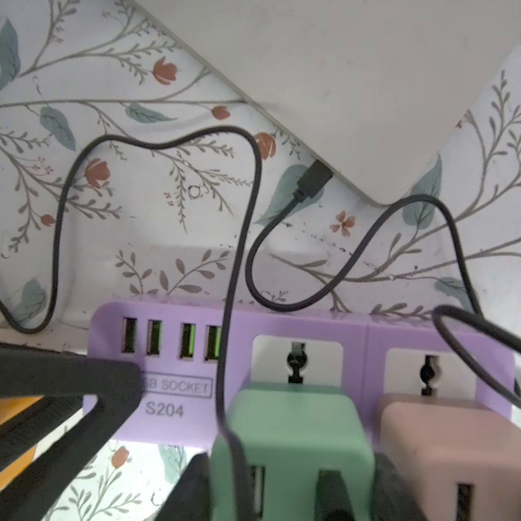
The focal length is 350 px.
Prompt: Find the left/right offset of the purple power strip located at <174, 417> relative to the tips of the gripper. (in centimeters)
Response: left by 4.3

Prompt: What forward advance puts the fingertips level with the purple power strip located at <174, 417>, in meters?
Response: 0.031

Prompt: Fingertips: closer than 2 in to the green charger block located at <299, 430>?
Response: yep

